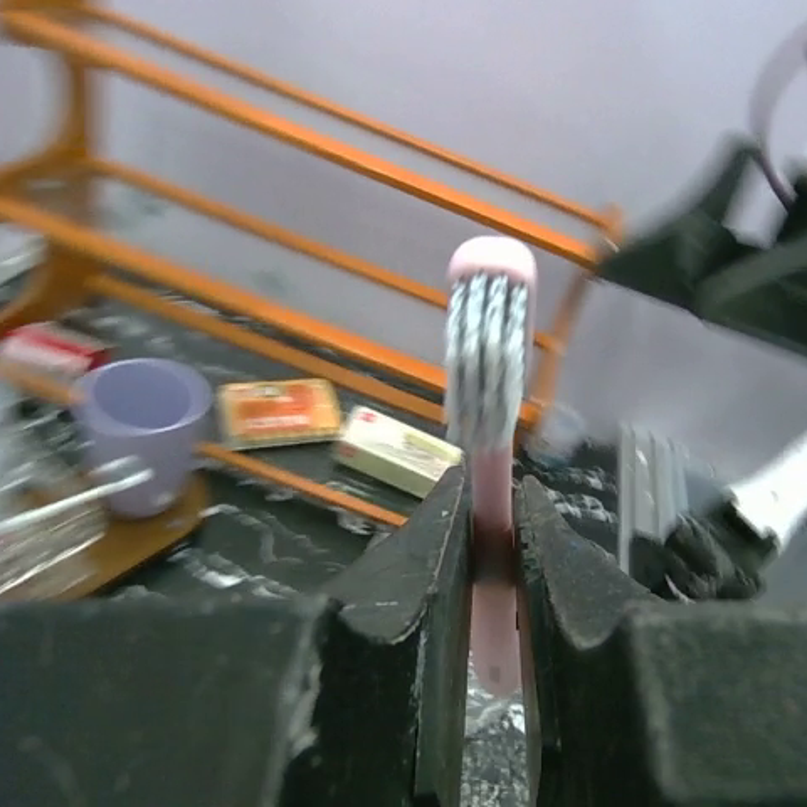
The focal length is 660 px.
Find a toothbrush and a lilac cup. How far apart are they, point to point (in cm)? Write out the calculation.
Toothbrush: pixel (493, 268), depth: about 9.8 cm
Lilac cup: pixel (142, 411), depth: about 49.3 cm
Gap in the image plane: about 27.1 cm
Depth gap = 49.3 - 9.8 = 39.5 cm
Straight-line distance = sqrt(gap in the image plane^2 + depth gap^2) = sqrt(27.1^2 + 39.5^2) = 47.9 cm
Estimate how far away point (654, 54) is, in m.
0.628
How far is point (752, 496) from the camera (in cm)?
57.2
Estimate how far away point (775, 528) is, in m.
0.555
